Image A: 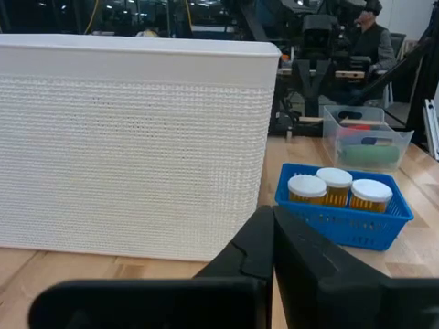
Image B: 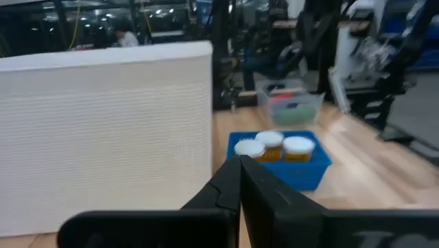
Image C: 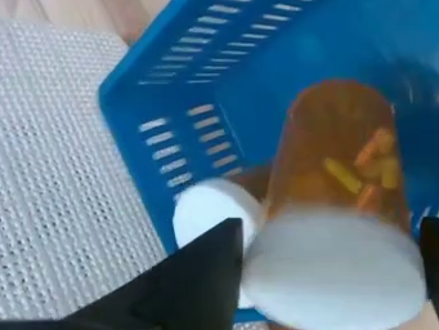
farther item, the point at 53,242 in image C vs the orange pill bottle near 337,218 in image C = point at 53,242 in image C
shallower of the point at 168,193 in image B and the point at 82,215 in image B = point at 82,215 in image B
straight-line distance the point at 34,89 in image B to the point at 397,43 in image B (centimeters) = 93.0
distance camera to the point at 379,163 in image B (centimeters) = 39.6
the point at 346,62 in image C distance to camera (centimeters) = 16.3
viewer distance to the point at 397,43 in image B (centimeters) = 71.1
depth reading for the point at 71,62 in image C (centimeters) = 24.8
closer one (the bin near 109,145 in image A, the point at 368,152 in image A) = bin near 109,145 in image A
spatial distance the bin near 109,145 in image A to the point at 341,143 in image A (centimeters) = 42.4
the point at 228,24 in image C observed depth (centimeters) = 16.5
